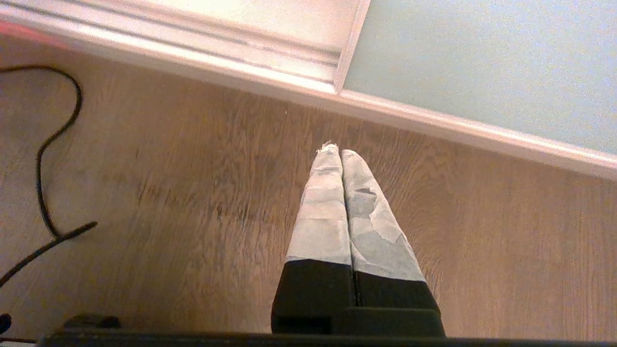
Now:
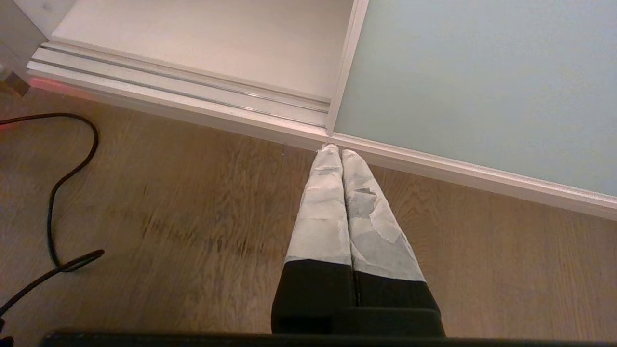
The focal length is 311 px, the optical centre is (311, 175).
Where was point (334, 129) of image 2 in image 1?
[344, 85]
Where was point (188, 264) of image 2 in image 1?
[187, 232]
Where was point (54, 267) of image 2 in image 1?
[50, 235]
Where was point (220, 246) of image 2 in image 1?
[220, 212]
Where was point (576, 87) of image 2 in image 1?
out of view
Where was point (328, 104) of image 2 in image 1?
[337, 55]
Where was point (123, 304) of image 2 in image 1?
[124, 271]
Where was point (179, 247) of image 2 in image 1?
[177, 214]
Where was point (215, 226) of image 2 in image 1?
[214, 192]
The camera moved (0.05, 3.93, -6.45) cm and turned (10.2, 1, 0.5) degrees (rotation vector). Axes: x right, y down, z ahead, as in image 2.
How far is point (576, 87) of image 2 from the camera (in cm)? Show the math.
In image 1: out of view, so can't triangulate
Depth ≈ 48.1 cm
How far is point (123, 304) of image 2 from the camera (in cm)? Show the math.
In image 1: (124, 271)
Lens distortion: small
With the camera's turn undone = (124, 271) rotated by (-10.2, -1, -0.5) degrees = (103, 339)
Parallax in y = 339 − 304 = 35 px
Pixels from centre = 339 − 175 = 164 px
Depth = (focal length × move down − pixels from centre × move ahead) / parallax = (311 × 3.93 − 164 × (-6.45)) / 35 = (1222.23 − (-1057.8)) / 35 = 2280.03 / 35 = 65.1 cm
